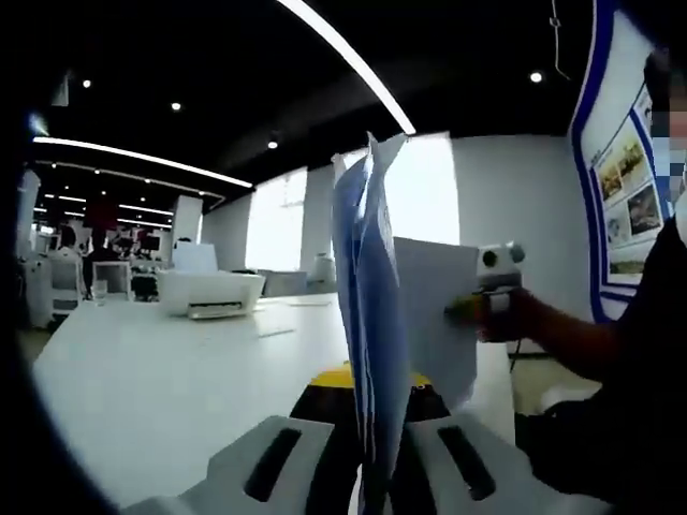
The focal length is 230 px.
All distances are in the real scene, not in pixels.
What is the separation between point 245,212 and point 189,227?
155.3cm

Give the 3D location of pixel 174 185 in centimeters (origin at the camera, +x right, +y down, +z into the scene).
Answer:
(-396.2, -153.1, 332.9)

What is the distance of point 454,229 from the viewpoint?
2.31 m

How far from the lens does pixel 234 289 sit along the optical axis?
760 millimetres

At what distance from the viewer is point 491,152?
6.896 ft

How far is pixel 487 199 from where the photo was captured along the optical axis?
211.0 centimetres

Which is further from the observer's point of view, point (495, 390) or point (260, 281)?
point (260, 281)

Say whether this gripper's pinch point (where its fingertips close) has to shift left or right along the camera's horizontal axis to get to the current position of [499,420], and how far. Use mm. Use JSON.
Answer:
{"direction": "right", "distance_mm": 171}

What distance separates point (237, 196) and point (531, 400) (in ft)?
20.28

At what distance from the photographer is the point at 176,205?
3917mm

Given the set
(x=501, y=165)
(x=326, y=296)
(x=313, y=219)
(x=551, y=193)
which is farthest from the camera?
(x=313, y=219)

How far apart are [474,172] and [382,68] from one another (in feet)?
4.94

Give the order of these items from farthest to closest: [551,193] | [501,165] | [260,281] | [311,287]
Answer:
1. [311,287]
2. [501,165]
3. [551,193]
4. [260,281]

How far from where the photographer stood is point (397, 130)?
273.9 centimetres

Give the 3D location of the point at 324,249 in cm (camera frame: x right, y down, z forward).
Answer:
(-53.8, -12.0, 316.3)

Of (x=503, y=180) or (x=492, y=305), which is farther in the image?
(x=503, y=180)

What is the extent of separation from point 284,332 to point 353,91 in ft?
8.24

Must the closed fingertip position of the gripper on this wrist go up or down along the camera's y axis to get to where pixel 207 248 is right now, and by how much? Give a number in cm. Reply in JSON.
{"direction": "up", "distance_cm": 9.6}

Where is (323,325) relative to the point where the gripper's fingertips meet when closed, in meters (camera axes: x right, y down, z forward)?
(-0.124, 0.168, 0.577)

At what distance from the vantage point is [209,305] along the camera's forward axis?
677mm

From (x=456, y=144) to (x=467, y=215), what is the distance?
92.1 centimetres

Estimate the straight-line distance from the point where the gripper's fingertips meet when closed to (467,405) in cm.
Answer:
24.0

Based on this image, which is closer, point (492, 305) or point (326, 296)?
point (492, 305)

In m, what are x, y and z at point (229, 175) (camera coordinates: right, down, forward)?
(-2.554, -1.576, 3.570)

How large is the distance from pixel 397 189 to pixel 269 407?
2755 mm

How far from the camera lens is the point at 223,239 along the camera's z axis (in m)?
4.85

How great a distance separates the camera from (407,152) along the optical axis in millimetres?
2680
